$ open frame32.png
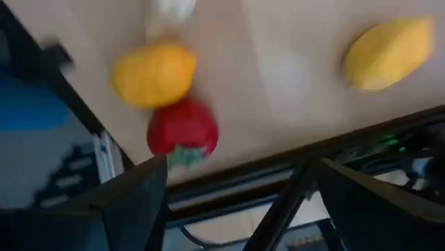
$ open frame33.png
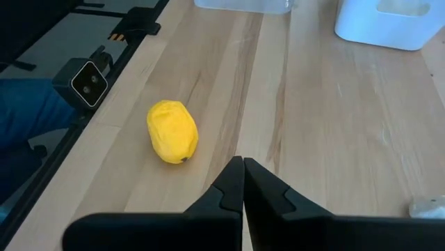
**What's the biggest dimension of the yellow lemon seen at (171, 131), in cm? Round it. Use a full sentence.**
Based on the photo, the length of the yellow lemon seen at (171, 131) is estimated at 7 centimeters.

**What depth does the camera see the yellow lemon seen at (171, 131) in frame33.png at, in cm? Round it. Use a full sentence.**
Along the camera's viewing axis, the yellow lemon seen at (171, 131) in frame33.png is 21 centimeters out.

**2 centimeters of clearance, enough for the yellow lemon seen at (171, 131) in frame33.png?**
no

